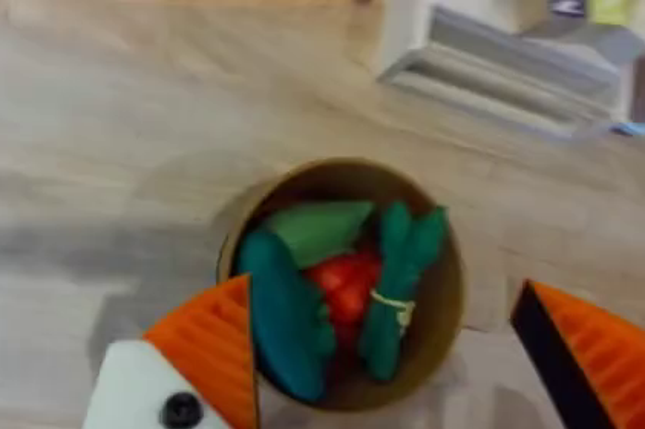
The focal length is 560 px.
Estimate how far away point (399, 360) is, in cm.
33.0
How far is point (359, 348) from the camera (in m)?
0.329
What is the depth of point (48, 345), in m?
0.341
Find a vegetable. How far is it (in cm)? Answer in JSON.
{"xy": [285, 319], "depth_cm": 27.8}
